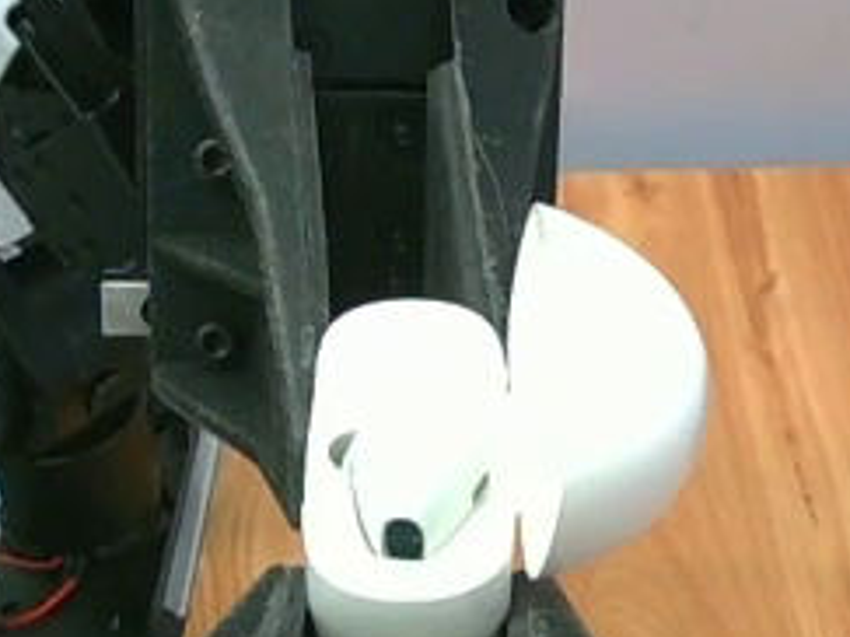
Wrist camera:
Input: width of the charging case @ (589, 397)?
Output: 4.6 centimetres
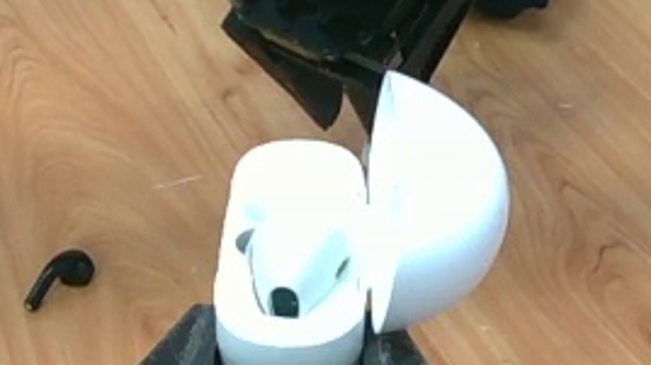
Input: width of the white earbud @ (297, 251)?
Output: 1.3 centimetres
